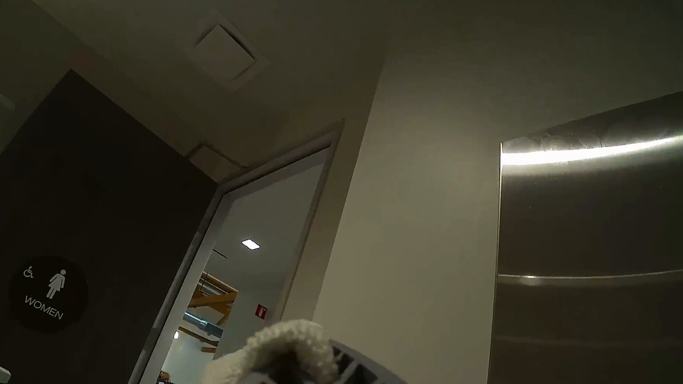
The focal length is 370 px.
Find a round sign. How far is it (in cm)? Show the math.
Location: (49, 290)
Edges: (9, 294), (87, 294)
Size in the image = 87 - 9 = 78 px
True size ~ 29.5 cm
Depth = focal length * true size / size in the image = 370 * 29.5 / 78 = 139.9 cm
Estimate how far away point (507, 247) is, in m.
0.365
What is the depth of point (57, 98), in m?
1.437
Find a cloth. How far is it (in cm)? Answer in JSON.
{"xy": [303, 338], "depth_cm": 9.2}
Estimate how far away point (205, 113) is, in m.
2.002
